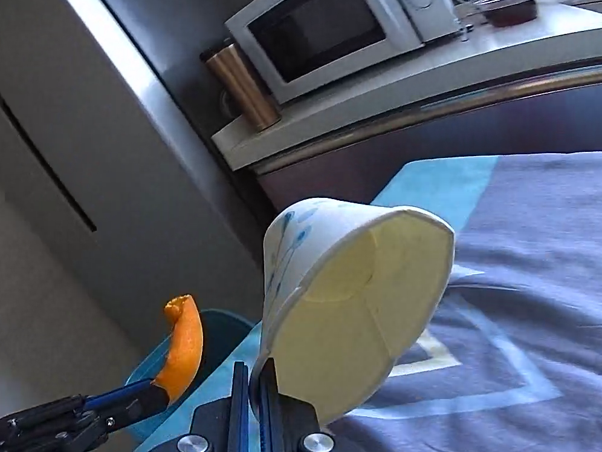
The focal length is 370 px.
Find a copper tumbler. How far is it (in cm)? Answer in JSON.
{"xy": [228, 63], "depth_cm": 61.7}
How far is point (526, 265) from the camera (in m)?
0.198
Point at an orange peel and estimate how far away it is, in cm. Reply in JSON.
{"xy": [184, 355], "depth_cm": 21.4}
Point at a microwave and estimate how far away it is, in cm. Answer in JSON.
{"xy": [372, 0], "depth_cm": 48.6}
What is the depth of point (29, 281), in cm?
124.1
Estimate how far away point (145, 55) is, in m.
0.606
